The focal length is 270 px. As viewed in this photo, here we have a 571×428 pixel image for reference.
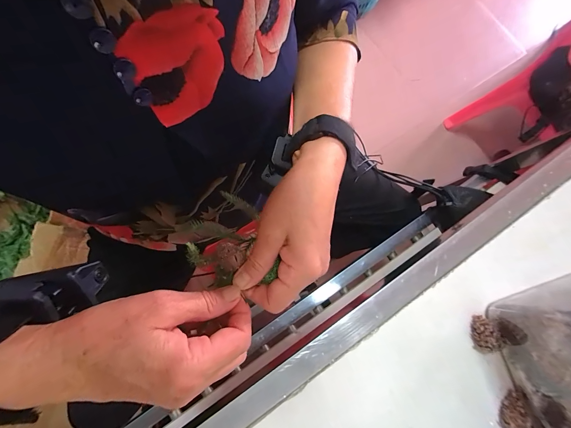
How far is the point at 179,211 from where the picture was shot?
293 millimetres

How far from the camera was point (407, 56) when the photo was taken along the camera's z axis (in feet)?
4.778

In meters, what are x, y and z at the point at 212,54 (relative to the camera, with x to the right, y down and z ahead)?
(-0.048, -0.105, 0.178)

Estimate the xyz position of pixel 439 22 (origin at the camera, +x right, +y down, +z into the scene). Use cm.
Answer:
(82.0, -102.3, 143.7)

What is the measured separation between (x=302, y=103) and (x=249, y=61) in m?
0.073

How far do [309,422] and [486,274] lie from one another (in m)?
0.246

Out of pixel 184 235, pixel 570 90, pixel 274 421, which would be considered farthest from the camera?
pixel 570 90

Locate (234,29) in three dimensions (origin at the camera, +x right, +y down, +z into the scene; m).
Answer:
(-0.033, -0.120, 0.175)

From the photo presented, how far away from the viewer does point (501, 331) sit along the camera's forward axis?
0.903 ft

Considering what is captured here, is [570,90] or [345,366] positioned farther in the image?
[570,90]

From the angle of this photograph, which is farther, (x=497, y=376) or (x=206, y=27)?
(x=497, y=376)

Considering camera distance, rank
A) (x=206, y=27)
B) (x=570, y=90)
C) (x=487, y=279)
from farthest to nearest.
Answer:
(x=570, y=90)
(x=487, y=279)
(x=206, y=27)

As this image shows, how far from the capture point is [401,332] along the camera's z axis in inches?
11.25

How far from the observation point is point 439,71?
52.66 inches

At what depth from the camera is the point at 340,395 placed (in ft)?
0.896

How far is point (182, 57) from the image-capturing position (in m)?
0.168

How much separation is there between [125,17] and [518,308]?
38.3cm

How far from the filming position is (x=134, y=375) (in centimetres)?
15.0

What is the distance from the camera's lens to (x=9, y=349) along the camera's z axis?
0.143m

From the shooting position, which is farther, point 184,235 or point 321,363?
point 184,235

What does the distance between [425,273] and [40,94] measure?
0.378m

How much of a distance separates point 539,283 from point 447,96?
3.994ft

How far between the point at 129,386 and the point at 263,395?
162mm
